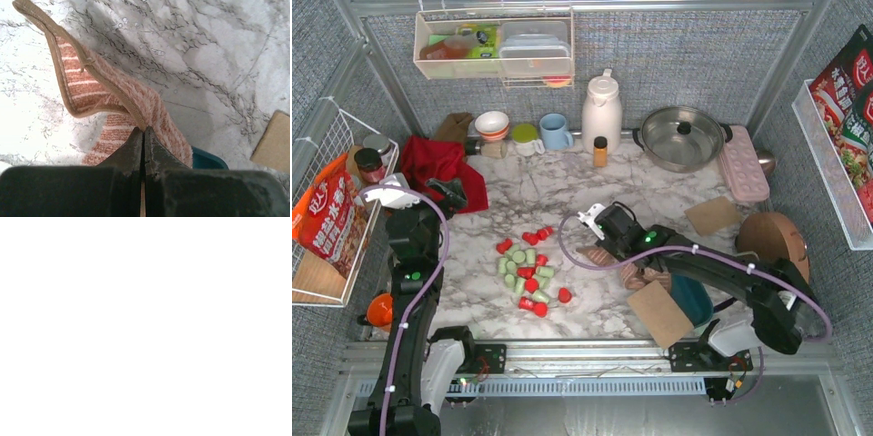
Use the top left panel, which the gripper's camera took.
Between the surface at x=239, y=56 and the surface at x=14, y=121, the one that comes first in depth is the surface at x=14, y=121.
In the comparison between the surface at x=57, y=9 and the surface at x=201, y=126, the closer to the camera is the surface at x=57, y=9.
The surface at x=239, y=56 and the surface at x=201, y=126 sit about twelve centimetres from each other.
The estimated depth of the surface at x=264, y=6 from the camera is twenty-seven centimetres.
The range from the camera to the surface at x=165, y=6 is twenty-two centimetres.
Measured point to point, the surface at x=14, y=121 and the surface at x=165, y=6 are twenty-one centimetres apart.
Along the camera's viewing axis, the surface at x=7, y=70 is nineteen centimetres out.
